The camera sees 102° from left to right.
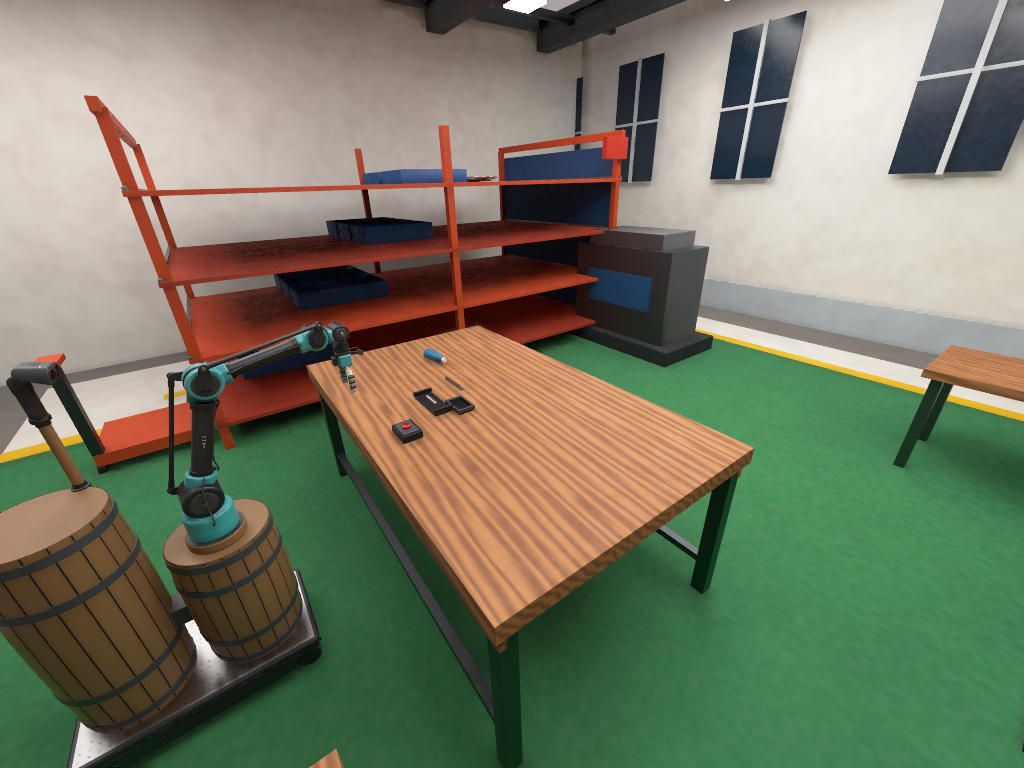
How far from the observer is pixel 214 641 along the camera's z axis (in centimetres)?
167.9

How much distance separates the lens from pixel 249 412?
3.577 m

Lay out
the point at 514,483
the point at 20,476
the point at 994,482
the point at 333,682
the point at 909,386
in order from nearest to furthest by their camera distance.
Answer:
1. the point at 514,483
2. the point at 333,682
3. the point at 994,482
4. the point at 20,476
5. the point at 909,386

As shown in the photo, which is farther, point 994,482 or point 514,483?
point 994,482

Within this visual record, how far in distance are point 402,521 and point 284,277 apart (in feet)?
12.616

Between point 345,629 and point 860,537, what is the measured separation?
2943mm

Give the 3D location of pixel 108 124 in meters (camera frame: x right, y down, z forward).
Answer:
(-2.441, -1.570, 2.510)

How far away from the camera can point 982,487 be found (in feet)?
9.287

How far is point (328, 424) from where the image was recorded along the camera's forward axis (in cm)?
293.3

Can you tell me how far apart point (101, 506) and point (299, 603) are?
0.901m

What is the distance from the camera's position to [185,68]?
4863 mm

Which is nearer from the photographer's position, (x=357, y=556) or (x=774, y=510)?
(x=357, y=556)

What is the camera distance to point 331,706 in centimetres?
174.1

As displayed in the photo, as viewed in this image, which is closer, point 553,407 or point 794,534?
point 553,407

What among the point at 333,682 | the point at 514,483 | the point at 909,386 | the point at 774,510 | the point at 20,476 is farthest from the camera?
the point at 909,386

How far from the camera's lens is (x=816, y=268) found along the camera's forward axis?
224.74 inches

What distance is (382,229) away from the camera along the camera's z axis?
4.485 m

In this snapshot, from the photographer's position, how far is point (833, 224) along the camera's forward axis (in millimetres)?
5424

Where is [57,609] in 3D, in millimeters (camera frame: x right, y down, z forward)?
(-1404, 697, 1281)

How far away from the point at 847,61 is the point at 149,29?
7.990 meters

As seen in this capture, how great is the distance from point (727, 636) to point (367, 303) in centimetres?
420.9

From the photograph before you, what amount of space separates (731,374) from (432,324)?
3.769 m

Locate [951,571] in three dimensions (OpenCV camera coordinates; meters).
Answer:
(2.377, 1.014, 2.244)
